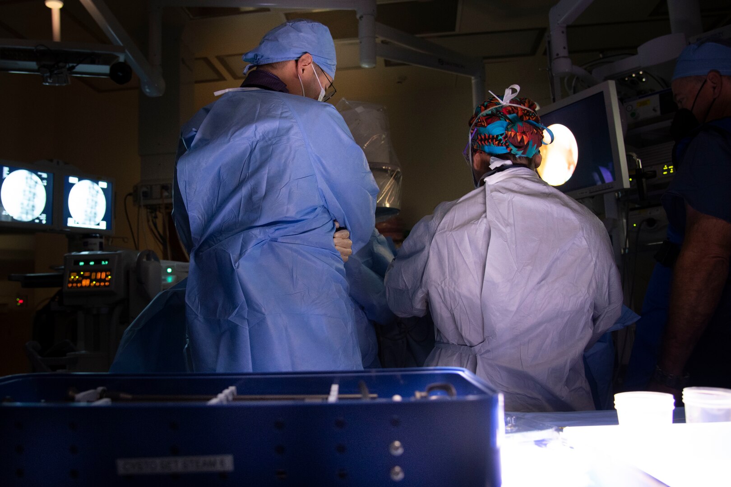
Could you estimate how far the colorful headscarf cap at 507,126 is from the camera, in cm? roughly 184.2 cm
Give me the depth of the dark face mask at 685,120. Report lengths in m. roughly 2.045 m
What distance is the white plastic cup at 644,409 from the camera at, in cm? roughly 112.9 cm
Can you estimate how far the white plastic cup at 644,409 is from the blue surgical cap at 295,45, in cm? roughly 114.0 cm
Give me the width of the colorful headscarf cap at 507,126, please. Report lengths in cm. roughly 20.1 cm
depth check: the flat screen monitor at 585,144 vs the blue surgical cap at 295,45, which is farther the flat screen monitor
